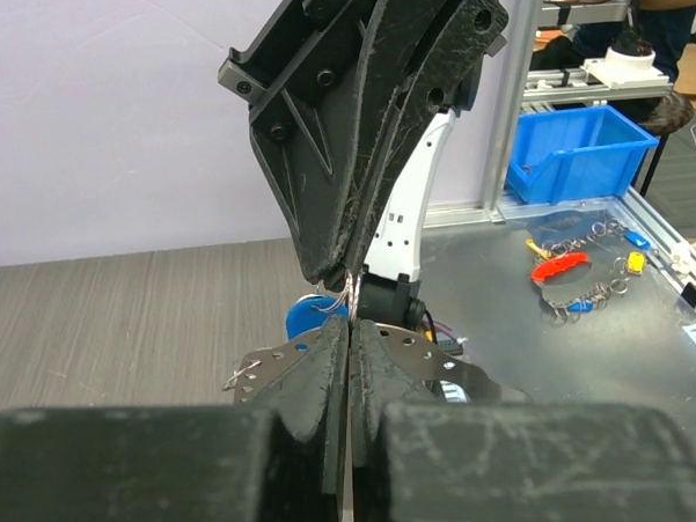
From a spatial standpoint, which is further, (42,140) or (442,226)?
(442,226)

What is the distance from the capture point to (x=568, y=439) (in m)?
0.033

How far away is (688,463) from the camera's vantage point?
1.27 inches

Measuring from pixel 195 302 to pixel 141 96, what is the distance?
30.4cm

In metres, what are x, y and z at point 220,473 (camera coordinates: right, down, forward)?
(-0.008, 0.014, 0.032)

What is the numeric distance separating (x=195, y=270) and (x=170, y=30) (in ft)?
1.150

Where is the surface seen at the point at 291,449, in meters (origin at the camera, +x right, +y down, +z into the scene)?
(-0.005, 0.017, 0.044)

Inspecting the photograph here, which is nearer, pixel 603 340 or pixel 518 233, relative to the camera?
pixel 603 340

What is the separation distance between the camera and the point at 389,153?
6.95 inches

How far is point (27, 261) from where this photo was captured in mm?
855

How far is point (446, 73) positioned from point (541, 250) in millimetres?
692

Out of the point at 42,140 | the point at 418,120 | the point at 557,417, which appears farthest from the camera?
the point at 42,140

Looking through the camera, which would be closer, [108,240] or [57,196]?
[57,196]

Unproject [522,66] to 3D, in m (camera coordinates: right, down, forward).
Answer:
(0.259, -0.288, 0.736)

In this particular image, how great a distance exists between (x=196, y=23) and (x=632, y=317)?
72.6 centimetres

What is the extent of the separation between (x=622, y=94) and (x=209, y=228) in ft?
3.574

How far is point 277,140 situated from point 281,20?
46 mm

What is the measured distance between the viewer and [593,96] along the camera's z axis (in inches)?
49.29

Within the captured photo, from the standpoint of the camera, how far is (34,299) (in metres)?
0.765

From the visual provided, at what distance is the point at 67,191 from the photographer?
0.785m

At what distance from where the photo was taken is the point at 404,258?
21.66 inches

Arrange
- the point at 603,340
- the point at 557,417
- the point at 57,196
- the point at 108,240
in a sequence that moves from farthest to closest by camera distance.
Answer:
the point at 108,240 → the point at 57,196 → the point at 603,340 → the point at 557,417

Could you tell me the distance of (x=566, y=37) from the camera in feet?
4.976
